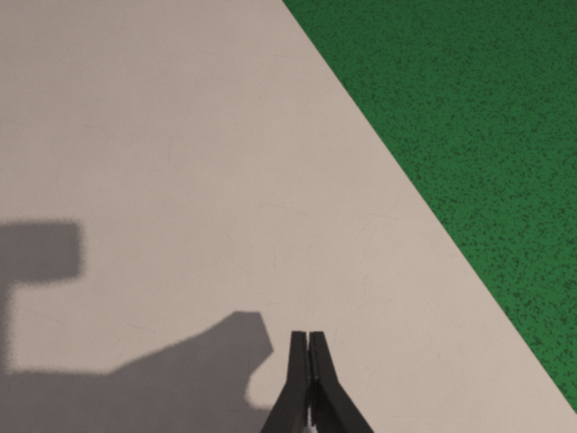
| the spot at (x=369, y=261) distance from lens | 17 cm |
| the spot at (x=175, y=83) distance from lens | 24 cm |
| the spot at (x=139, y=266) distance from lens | 18 cm |
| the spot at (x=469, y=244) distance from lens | 97 cm |
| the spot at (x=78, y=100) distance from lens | 24 cm |
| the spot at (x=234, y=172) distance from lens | 20 cm |
